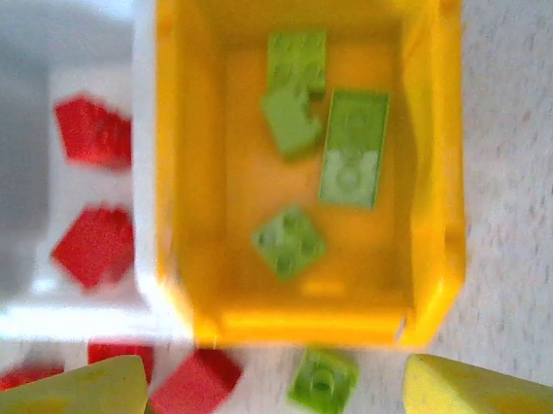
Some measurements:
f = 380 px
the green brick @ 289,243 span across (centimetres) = 3.1
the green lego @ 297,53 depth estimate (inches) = 8.0
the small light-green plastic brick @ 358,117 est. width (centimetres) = 3.1
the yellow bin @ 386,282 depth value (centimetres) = 21.7
